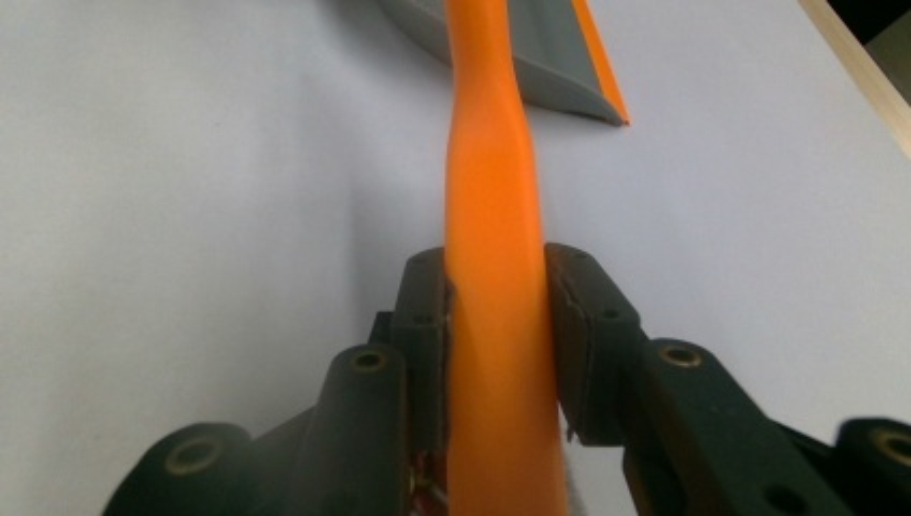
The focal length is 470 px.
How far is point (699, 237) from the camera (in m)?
0.211
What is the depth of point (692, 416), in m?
0.056
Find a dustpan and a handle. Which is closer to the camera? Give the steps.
Dustpan: at (538, 48), depth ≈ 24.7 cm
Handle: at (497, 269), depth ≈ 8.9 cm
Compare the depths: 8.9 < 24.7
Closer: handle
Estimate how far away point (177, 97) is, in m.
0.176
